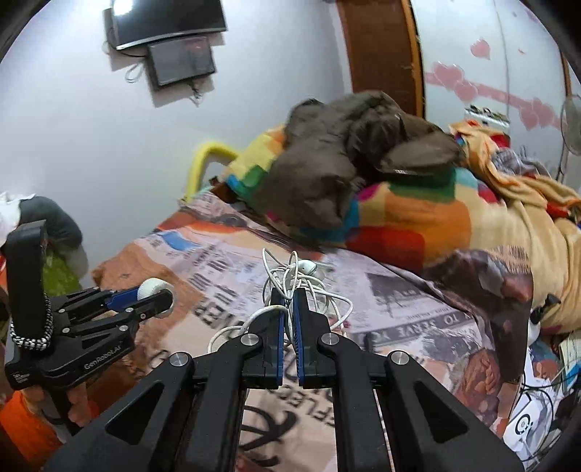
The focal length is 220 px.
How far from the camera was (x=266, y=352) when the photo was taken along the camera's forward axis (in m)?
0.075

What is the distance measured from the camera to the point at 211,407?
0.153 ft

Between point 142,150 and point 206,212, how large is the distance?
2.271ft

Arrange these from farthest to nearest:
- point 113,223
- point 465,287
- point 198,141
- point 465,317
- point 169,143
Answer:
point 198,141 > point 169,143 > point 113,223 > point 465,287 > point 465,317

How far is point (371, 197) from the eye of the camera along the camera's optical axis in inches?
16.51

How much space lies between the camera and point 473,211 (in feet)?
1.053

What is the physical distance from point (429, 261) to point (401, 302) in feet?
0.374

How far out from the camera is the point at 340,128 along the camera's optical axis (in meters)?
0.427

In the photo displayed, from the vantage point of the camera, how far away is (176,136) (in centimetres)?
109.9

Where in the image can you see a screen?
(172, 21)

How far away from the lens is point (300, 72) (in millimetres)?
1623

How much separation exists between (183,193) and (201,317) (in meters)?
1.106

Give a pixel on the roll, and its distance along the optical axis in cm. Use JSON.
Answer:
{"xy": [153, 287], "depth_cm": 18.7}

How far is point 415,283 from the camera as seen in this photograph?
34.0 centimetres

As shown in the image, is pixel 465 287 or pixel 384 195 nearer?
pixel 465 287

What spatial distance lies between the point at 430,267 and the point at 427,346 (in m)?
0.166

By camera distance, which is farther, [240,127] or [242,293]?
[240,127]

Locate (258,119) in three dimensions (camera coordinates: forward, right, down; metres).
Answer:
(1.498, -0.194, -0.901)

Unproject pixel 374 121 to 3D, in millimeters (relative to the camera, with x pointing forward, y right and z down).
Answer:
(413, 200, -261)
